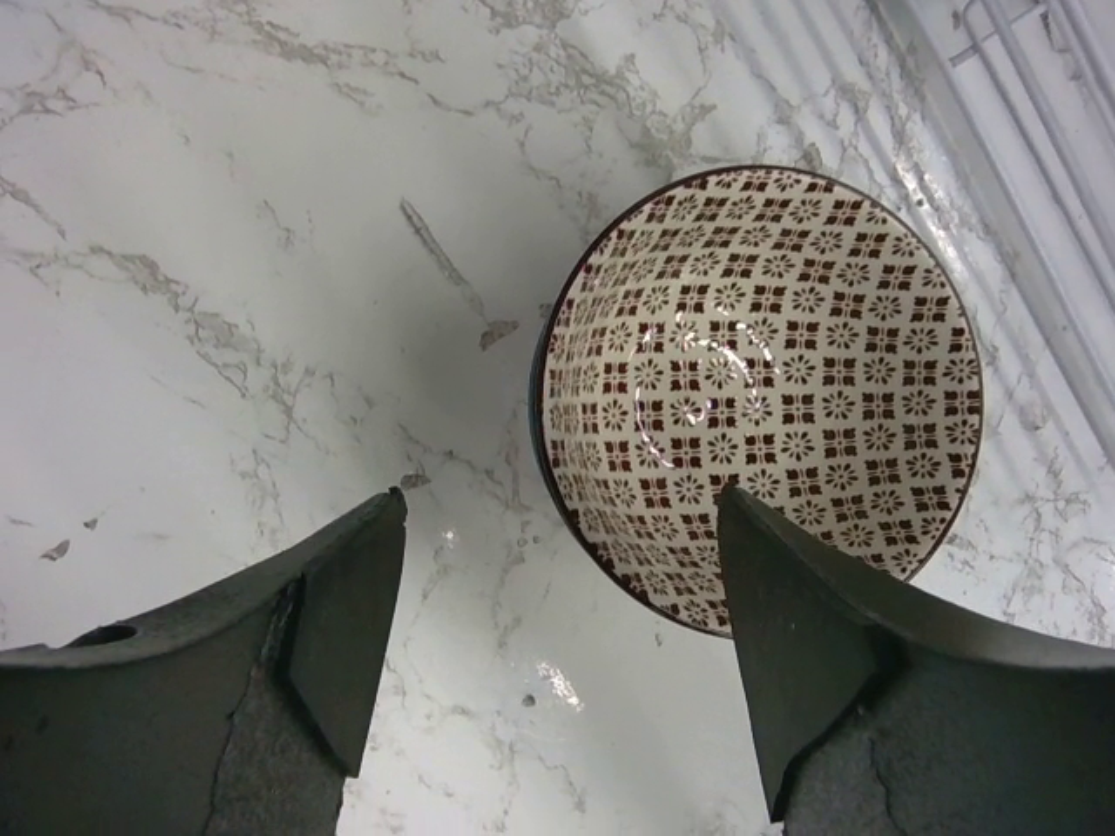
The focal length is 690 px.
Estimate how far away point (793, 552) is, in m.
0.104
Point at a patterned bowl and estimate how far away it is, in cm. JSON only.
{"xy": [756, 331], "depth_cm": 21.5}
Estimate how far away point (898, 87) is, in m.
0.256
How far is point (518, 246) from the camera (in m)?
0.247
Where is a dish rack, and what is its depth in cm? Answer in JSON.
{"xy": [1016, 74], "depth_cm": 26.0}
